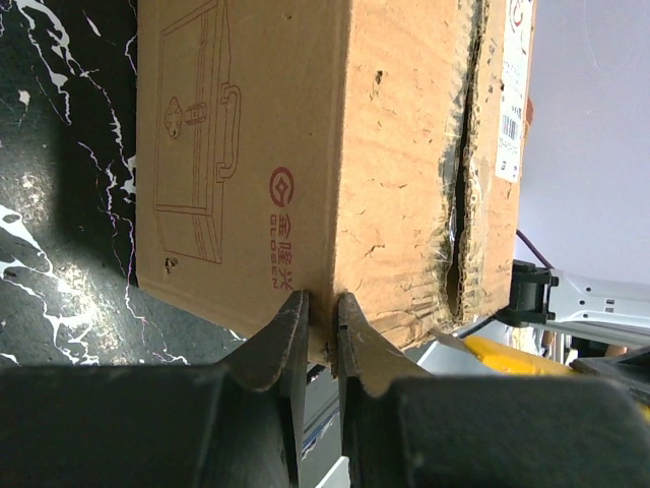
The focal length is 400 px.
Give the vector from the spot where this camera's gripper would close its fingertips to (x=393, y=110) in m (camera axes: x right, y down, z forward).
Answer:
(0.028, -0.072, 0.002)

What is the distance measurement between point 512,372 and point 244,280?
0.125 meters

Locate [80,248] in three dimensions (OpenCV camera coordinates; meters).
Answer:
(-0.150, 0.001, 0.239)

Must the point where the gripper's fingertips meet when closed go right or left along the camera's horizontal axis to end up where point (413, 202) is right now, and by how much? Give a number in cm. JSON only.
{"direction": "right", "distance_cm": 3.9}

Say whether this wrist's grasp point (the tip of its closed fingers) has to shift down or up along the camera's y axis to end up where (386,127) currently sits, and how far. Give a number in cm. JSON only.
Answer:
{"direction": "up", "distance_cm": 6.4}

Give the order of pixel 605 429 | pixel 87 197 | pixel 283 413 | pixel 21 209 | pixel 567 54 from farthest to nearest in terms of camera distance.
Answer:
pixel 567 54 > pixel 87 197 > pixel 21 209 > pixel 283 413 > pixel 605 429

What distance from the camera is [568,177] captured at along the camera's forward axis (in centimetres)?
74.8

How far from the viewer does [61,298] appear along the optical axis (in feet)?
0.767

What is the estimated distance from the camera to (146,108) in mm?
239

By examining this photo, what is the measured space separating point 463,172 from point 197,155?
0.438 ft

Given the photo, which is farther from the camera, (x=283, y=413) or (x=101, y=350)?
(x=101, y=350)

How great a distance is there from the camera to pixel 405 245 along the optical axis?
169 mm

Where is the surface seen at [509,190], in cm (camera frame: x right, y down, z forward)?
(11.5, -3.6, 24.7)

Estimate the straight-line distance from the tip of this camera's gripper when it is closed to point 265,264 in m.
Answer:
0.029

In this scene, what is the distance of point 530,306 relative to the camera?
1.708ft

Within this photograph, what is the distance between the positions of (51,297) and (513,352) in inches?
9.97

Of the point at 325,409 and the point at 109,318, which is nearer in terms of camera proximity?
the point at 109,318

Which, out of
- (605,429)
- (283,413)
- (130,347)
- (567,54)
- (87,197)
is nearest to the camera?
(605,429)

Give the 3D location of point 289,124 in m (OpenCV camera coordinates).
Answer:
(-0.014, -0.046, 0.148)

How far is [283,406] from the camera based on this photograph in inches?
2.60

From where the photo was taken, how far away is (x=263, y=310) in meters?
0.165

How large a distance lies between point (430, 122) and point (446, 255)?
66 mm

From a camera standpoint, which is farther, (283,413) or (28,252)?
(28,252)

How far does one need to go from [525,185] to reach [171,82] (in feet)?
2.532

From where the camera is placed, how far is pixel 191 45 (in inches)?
7.78

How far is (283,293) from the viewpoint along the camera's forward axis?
155 millimetres

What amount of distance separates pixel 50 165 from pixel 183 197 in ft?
0.281
